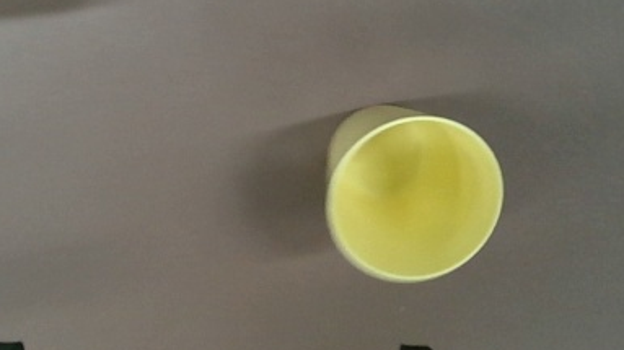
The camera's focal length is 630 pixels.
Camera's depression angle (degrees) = 72 degrees
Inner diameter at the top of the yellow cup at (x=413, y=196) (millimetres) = 73 mm
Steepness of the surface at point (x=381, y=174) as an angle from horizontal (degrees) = 5 degrees
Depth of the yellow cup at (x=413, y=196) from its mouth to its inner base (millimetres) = 79 mm
